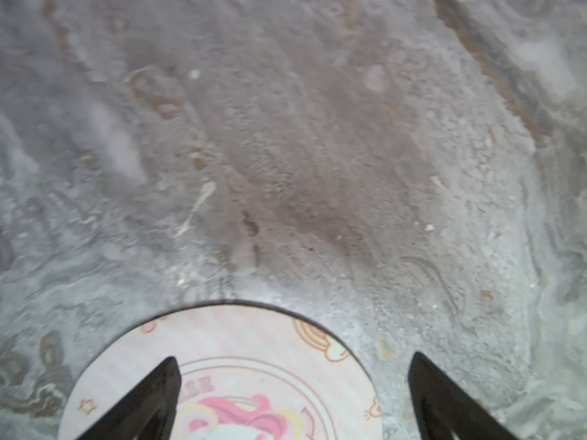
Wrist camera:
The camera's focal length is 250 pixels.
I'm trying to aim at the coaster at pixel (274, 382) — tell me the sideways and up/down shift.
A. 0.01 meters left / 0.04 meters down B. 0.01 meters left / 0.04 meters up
A.
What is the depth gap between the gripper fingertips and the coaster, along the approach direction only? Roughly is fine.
0.02 meters
